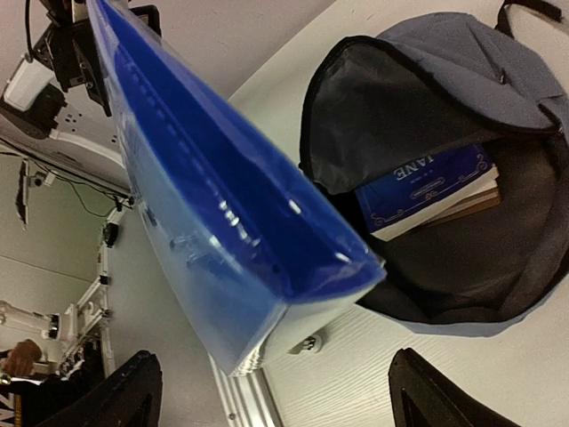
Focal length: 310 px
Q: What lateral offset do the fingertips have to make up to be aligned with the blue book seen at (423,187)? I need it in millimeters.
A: 145 mm right
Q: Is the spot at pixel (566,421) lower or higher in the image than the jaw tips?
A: Lower
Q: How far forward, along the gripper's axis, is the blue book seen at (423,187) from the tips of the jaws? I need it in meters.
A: About 0.207 m
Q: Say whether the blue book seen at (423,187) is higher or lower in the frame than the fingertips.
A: Higher
